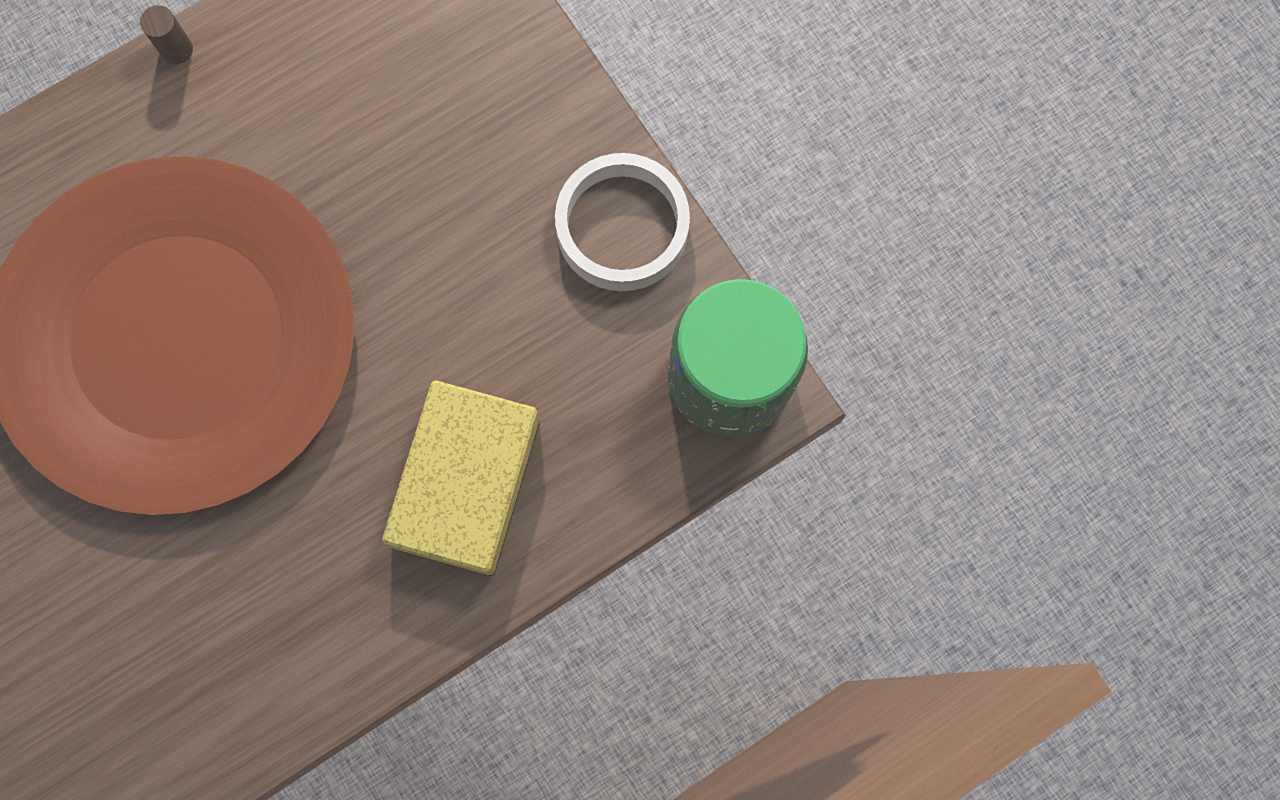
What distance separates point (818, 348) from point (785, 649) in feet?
1.270

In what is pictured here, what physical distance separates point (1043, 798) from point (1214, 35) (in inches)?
41.08

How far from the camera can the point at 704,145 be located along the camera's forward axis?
190.5cm

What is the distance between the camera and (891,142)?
1909mm

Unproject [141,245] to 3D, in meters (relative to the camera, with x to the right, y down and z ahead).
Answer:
(-0.345, -0.107, 0.990)

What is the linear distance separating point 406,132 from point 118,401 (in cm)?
27.1

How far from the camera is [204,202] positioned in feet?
3.245

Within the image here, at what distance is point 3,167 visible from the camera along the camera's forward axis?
100.4 cm

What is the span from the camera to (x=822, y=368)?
1.844 meters

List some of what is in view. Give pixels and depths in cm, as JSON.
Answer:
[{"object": "sponge", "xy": [462, 478], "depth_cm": 92.5}, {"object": "jar", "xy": [736, 357], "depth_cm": 87.7}]

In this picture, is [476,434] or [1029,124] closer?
[476,434]

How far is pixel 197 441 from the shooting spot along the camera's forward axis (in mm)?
961

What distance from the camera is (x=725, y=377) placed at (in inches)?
34.43

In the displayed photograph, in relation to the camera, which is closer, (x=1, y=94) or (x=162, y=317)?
(x=162, y=317)

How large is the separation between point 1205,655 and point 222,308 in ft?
4.343

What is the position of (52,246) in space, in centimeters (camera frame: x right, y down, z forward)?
(-40.2, -10.5, 97.8)

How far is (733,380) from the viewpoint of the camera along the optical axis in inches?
34.42
